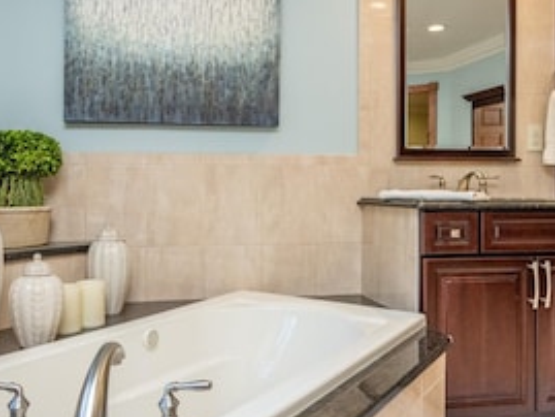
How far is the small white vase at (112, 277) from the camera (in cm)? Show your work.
Endpoints: (108, 226), (108, 317)
True size ≈ 33.6 cm
Size in the image = 317 - 226 = 91 px
Focal length ≈ 600 px
Distance from the camera = focal length × true size / size in the image = 600 × 33.6 / 91 = 221.5 cm
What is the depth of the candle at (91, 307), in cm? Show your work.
Endpoints: (92, 278), (93, 329)
True size ≈ 16.9 cm
Size in the image = √((93 - 92)² + (329 - 278)²) = 51 px
Distance from the camera = focal length × true size / size in the image = 600 × 16.9 / 51 = 198.8 cm
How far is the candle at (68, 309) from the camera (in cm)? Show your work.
Endpoints: (72, 282), (69, 335)
True size ≈ 17.5 cm
Size in the image = √((72 - 69)² + (335 - 282)²) = 53 px
Distance from the camera = focal length × true size / size in the image = 600 × 17.5 / 53 = 198.1 cm
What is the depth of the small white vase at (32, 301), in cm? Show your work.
Endpoints: (36, 253), (36, 346)
True size ≈ 27.3 cm
Size in the image = 346 - 253 = 93 px
Distance from the camera = focal length × true size / size in the image = 600 × 27.3 / 93 = 176.1 cm
